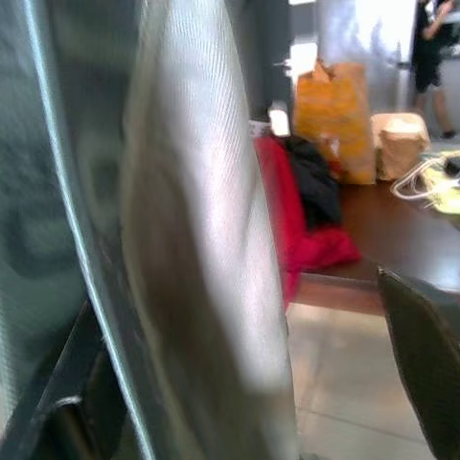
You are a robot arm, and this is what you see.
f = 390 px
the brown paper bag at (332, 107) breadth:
162 millimeters
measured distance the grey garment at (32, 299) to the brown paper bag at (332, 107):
836 millimeters
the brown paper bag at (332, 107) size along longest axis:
246 millimeters
